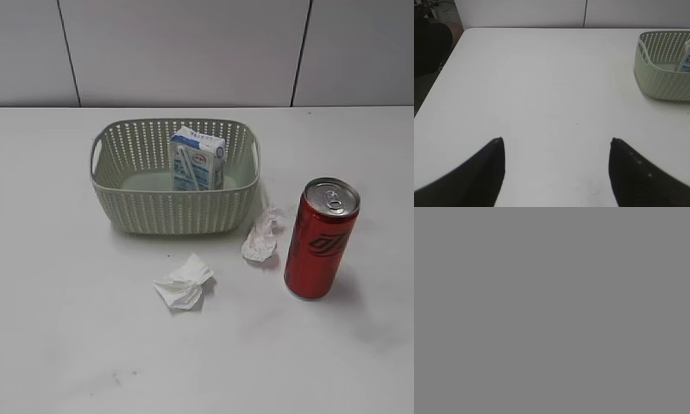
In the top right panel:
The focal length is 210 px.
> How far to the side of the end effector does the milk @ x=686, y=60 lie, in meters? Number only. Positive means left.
-0.273
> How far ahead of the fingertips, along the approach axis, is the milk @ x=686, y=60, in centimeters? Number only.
34.1
